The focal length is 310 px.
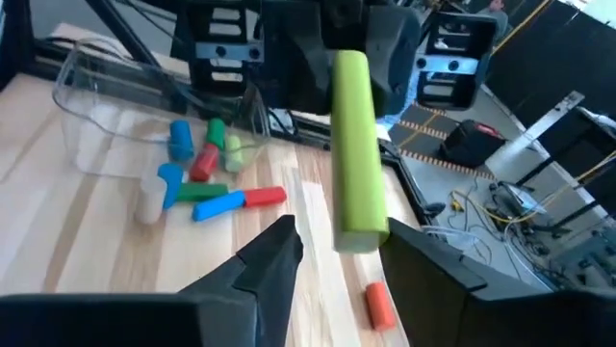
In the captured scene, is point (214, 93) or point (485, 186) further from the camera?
point (485, 186)

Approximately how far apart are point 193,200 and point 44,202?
0.165m

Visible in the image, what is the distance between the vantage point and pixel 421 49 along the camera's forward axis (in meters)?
0.199

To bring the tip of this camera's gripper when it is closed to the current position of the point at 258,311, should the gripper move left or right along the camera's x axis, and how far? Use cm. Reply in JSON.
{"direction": "left", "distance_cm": 2.2}

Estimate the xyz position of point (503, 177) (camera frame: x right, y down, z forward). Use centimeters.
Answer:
(201.2, 2.0, 328.2)

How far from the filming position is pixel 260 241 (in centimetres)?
8.4

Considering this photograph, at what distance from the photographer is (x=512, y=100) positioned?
4026mm

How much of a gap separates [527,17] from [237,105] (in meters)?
4.436

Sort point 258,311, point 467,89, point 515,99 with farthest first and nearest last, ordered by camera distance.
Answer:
point 515,99 > point 467,89 > point 258,311

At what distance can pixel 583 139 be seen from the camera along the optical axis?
3.059m

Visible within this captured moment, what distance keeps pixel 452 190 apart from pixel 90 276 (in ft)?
9.466

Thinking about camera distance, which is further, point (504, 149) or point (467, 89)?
point (504, 149)

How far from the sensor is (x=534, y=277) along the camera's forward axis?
2404 millimetres

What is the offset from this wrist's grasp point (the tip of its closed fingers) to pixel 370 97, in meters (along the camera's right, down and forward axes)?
(0.011, -0.048, 0.009)

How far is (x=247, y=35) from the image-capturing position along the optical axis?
0.194 meters

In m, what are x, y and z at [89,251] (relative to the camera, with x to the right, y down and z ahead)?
(-0.247, 0.083, 0.344)

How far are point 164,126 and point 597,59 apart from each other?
178.93 inches

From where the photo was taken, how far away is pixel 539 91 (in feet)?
12.399

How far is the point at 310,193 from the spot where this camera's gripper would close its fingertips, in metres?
0.467

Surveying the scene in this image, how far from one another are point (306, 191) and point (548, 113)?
4.217 m

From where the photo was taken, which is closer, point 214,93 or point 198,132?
point 214,93

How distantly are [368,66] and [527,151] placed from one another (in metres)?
4.476

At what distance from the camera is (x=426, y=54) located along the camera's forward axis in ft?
0.653

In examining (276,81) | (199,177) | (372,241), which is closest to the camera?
(372,241)

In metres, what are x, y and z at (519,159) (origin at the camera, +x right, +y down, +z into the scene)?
(2.411, -0.192, 3.634)

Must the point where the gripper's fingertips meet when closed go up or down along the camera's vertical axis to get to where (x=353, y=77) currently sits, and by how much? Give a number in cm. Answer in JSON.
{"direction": "up", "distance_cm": 5.6}

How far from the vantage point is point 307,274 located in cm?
45.7
